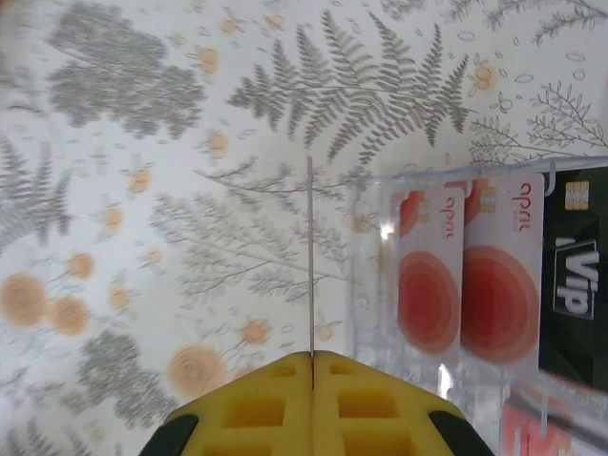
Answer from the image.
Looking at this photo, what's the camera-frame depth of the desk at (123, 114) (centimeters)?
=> 26.6cm
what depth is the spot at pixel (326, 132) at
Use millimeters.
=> 248mm
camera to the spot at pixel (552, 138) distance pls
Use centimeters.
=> 22.9cm
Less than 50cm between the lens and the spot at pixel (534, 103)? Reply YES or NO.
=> YES
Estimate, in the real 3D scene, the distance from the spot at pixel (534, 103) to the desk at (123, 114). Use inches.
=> 10.9in
